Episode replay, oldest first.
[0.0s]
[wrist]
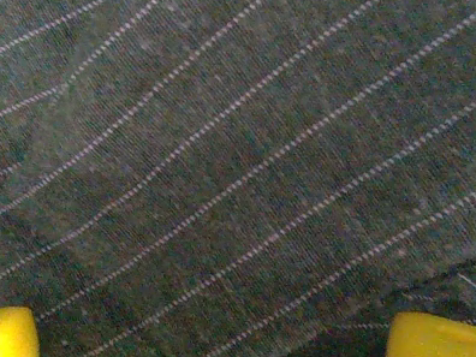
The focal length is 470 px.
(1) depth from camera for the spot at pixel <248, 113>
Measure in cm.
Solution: Looking through the camera, the spot at pixel <248, 113> is about 8.9 cm away.
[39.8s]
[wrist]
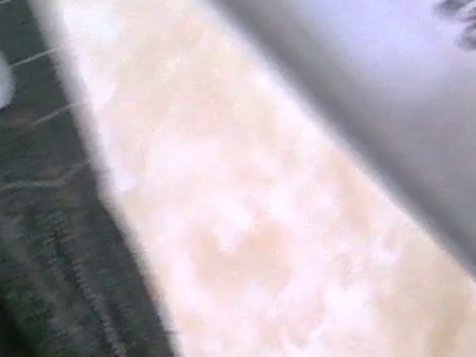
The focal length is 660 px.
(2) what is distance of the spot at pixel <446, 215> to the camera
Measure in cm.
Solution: The image puts the spot at pixel <446, 215> at a depth of 26.2 cm.
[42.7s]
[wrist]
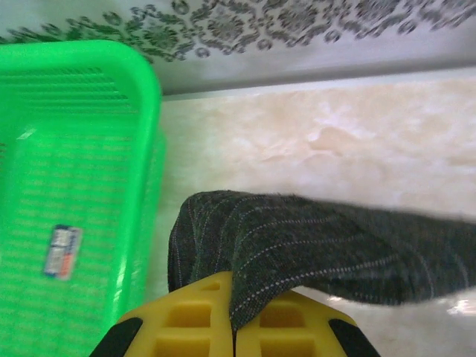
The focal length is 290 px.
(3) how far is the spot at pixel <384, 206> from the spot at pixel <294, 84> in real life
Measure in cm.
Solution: The spot at pixel <384, 206> lies at a distance from the spot at pixel <294, 84> of about 14.6 cm.
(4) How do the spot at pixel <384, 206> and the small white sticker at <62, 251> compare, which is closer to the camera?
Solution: In this photo, of the spot at pixel <384, 206> and the small white sticker at <62, 251>, the one closer to the camera is the spot at pixel <384, 206>.
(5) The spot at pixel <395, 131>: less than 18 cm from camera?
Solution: nope
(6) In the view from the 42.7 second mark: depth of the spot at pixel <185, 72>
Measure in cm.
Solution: The distance from the camera to the spot at pixel <185, 72> is 30.7 cm.
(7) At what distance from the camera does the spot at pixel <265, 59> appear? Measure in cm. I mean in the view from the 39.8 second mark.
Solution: Looking through the camera, the spot at pixel <265, 59> is about 19.2 cm away.
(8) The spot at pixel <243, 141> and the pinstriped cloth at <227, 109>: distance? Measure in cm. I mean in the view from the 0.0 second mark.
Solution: Between the spot at pixel <243, 141> and the pinstriped cloth at <227, 109>, the distance is 0.7 cm.
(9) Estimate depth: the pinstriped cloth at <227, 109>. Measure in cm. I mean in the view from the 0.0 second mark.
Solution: The pinstriped cloth at <227, 109> appears at a camera distance of 8.9 cm.
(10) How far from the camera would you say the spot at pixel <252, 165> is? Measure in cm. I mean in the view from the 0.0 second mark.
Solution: The distance between the lens and the spot at pixel <252, 165> is 9.1 cm.
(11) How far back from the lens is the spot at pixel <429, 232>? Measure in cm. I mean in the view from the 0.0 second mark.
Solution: The camera sees the spot at pixel <429, 232> at a depth of 8.9 cm.
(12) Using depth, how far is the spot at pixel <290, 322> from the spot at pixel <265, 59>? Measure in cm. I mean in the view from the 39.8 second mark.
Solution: Measured in 3D, the distance from the spot at pixel <290, 322> to the spot at pixel <265, 59> is 7.6 cm.
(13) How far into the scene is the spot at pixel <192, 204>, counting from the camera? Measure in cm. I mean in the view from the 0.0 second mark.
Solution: The range from the camera to the spot at pixel <192, 204> is 9.3 cm.
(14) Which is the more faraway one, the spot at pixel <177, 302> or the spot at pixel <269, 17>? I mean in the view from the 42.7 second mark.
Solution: Between the spot at pixel <177, 302> and the spot at pixel <269, 17>, the greater distance from the camera belongs to the spot at pixel <269, 17>.
